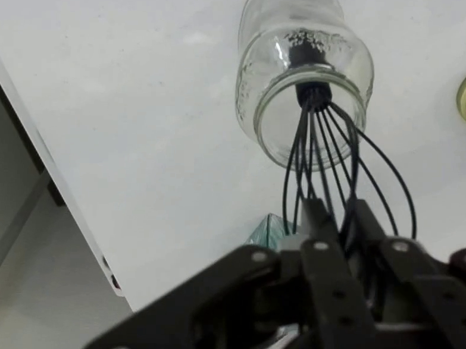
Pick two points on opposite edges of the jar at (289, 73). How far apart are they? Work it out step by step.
Real size ≈ 8.3 cm
Endpoints: (237, 70), (373, 78)
Size in the image = √((373 - 237)² + (78 - 70)²) = 136 px
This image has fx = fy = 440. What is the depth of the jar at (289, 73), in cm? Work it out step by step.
Distance = focal length × real size / size in the image = 440 × 8.3 / 136 = 26.9 cm
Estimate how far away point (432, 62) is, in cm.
38.9
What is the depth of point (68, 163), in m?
0.458
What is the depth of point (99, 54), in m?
0.390
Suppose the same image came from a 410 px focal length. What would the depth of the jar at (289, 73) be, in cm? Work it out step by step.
Distance = focal length × real size / size in the image = 410 × 8.3 / 136 = 25.0 cm
